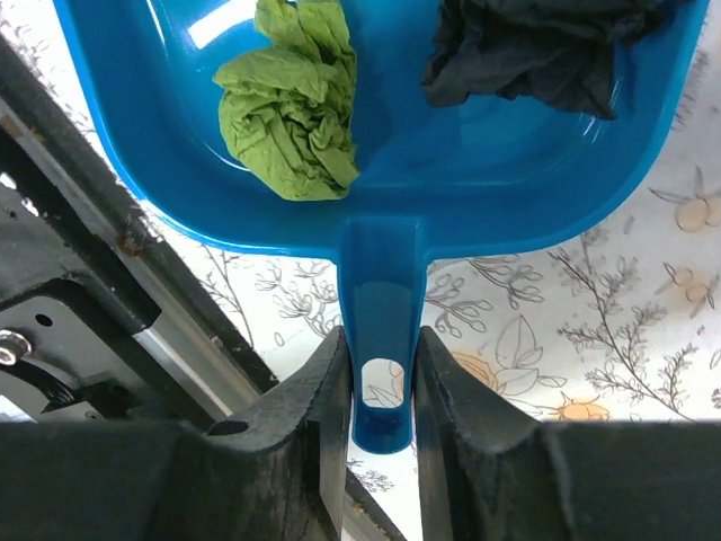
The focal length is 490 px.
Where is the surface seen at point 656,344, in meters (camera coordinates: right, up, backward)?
(0.105, -0.026, -0.166)

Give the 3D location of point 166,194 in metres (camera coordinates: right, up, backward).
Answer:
(-0.043, 0.017, -0.110)

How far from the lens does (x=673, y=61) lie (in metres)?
0.087

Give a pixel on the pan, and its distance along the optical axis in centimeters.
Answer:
[466,169], 12.3 centimeters

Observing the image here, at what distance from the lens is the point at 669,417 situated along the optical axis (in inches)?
7.34

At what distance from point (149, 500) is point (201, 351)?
185 mm

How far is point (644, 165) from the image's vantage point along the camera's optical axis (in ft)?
0.309

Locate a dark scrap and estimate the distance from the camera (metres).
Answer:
(534,38), 0.093 metres

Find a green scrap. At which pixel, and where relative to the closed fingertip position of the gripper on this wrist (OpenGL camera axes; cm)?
(292,106), offset (-2.0, 5.3, 5.1)

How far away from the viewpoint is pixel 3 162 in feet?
0.530

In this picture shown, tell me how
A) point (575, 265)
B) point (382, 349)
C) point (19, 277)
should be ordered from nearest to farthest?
point (382, 349), point (575, 265), point (19, 277)

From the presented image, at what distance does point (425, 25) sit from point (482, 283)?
0.082 meters

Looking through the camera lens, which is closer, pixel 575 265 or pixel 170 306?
pixel 575 265

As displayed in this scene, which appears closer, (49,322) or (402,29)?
(402,29)

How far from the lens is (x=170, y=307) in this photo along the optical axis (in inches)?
7.96

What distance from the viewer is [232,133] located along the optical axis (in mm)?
101

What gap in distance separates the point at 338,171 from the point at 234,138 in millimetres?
22

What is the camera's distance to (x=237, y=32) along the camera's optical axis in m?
0.116

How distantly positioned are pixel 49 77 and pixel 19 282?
0.083 meters

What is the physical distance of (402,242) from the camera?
0.373 ft
